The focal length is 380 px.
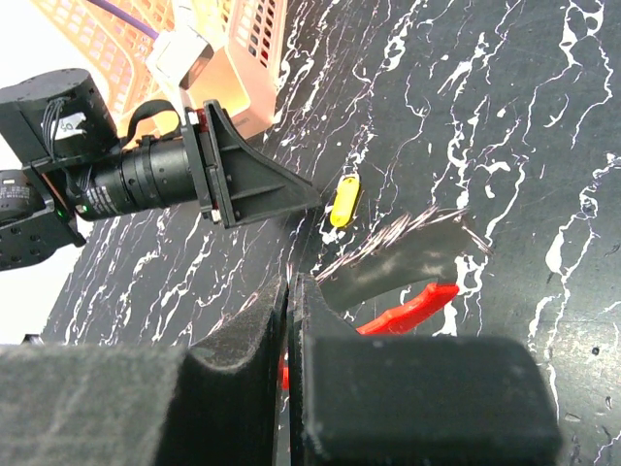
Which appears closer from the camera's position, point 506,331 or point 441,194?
point 506,331

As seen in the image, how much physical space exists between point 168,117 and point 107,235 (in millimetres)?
264

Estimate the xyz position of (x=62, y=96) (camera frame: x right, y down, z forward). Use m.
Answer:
(-0.174, -0.098, 0.263)

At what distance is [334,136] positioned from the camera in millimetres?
403

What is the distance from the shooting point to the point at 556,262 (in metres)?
0.238

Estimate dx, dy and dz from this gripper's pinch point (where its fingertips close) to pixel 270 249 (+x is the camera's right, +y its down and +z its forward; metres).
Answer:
(-0.035, -0.003, 0.252)

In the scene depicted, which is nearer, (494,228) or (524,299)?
(524,299)

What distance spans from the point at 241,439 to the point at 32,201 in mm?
321

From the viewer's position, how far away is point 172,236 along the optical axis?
533mm

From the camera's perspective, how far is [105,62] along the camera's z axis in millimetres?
651

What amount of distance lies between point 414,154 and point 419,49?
0.120 metres

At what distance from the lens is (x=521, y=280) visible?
246 mm

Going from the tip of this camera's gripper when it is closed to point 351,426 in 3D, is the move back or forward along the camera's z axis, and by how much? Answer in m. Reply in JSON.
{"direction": "back", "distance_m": 0.117}

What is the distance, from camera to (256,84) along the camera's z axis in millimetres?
468

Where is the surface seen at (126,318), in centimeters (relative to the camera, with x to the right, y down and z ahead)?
(-25.8, 11.5, 53.0)

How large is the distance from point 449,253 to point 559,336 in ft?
0.284

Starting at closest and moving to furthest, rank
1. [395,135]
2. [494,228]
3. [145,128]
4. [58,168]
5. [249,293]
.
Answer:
[494,228] → [58,168] → [395,135] → [249,293] → [145,128]

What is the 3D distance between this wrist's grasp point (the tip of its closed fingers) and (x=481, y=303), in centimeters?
16.6

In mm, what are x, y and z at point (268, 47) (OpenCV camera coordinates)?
(-58, -255, 512)

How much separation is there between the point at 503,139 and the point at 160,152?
0.272 meters

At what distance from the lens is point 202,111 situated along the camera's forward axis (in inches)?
12.12

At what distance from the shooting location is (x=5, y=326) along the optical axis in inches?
26.83

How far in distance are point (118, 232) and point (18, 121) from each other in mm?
405

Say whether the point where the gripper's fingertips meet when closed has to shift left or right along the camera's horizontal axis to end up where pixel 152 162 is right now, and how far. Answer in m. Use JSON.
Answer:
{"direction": "left", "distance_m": 0.122}

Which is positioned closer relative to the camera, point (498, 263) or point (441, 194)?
point (498, 263)

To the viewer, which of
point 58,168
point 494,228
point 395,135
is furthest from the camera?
point 395,135

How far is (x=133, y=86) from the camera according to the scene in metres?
0.601
